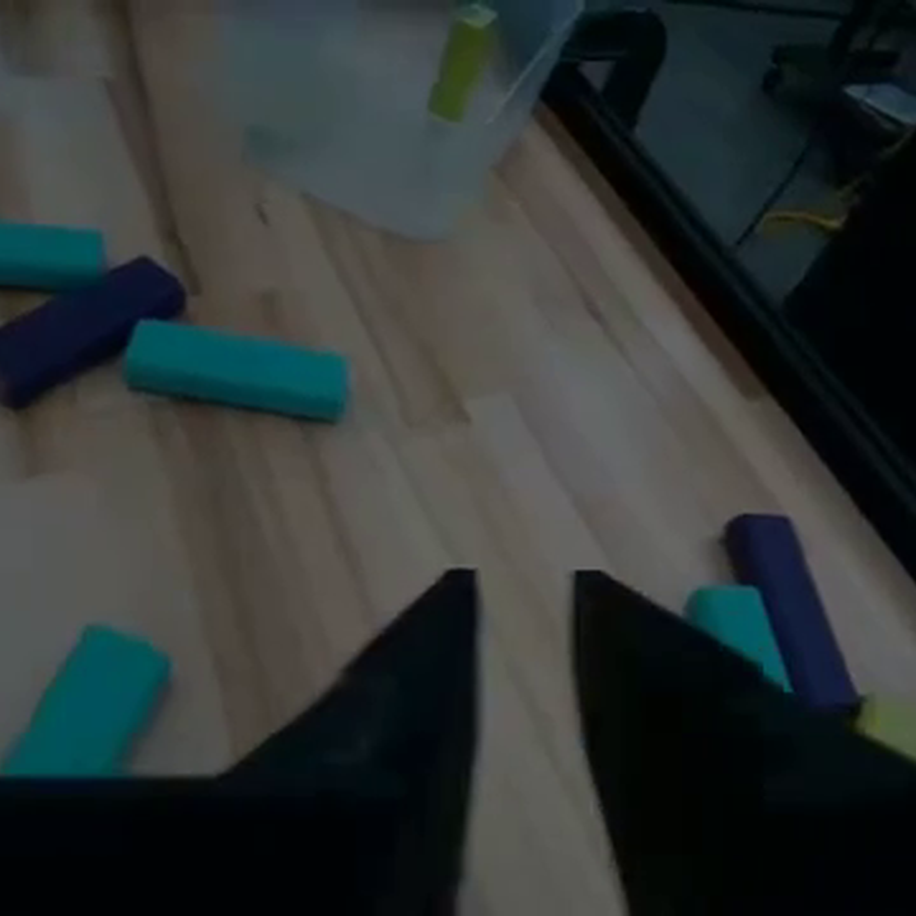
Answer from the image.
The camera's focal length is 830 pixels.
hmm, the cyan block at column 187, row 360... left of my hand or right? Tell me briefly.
I'd say left.

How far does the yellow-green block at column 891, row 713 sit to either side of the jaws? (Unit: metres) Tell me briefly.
It's 0.138m right.

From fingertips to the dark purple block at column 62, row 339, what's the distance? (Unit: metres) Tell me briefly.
0.226m away.

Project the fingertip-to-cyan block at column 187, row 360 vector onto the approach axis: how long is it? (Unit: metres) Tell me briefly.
About 0.183m.

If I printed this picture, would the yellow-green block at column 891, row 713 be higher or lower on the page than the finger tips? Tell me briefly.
The yellow-green block at column 891, row 713 is lower in the picture.

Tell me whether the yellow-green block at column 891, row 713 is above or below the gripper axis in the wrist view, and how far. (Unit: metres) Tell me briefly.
Shift 0.117m down to line up.

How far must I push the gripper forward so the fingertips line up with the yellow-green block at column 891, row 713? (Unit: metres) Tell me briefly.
Around 0.130m forward.

